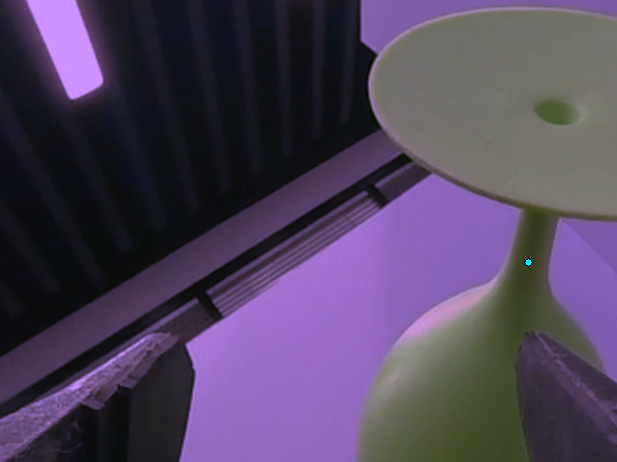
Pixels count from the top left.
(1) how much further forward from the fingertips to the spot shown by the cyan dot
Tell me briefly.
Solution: About 2.7 cm, forward only.
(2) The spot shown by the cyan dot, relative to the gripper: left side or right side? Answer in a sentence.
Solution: That's right.
